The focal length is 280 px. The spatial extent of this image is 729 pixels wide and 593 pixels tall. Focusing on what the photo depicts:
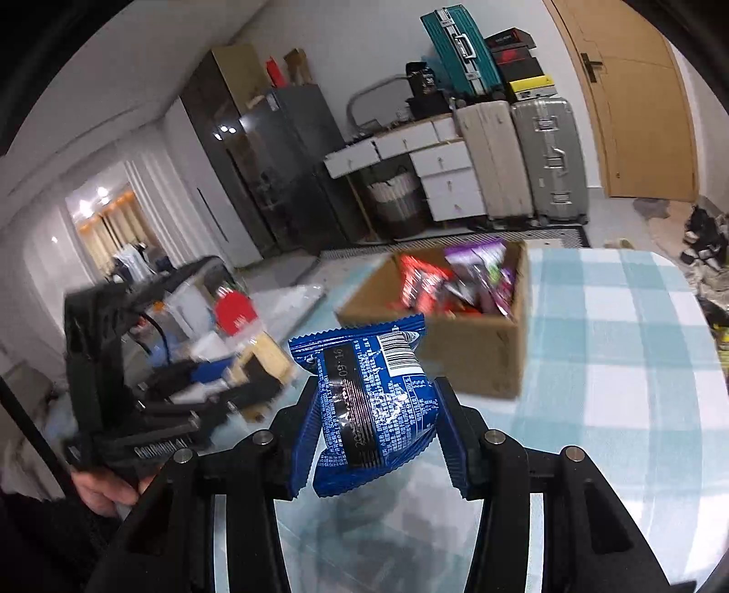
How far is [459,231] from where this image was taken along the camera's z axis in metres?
1.715

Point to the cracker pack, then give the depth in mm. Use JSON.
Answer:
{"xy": [269, 354], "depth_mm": 145}

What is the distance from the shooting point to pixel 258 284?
8.499ft

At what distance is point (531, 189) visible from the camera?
1.297 m

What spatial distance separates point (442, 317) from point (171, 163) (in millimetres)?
3986

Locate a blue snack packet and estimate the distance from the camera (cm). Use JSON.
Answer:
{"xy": [369, 397], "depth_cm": 9.3}

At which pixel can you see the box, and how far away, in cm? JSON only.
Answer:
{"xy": [474, 361], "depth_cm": 23.2}

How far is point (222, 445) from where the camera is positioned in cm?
33.1

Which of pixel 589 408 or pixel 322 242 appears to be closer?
pixel 589 408

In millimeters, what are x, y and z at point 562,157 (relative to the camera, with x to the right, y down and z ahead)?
(976, -826, 1060)

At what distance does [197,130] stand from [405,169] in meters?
2.365

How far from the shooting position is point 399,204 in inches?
70.56

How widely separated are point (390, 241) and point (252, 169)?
4.919ft

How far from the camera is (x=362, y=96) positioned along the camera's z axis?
1.743m

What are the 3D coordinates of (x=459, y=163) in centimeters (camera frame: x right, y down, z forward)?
(47.9, -87.1, 141.1)

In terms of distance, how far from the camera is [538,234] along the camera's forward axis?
1317 mm

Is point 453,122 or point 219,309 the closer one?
point 219,309

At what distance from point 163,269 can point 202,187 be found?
1.447 meters

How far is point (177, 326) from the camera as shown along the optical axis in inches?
32.96

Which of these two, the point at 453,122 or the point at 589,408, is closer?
the point at 589,408
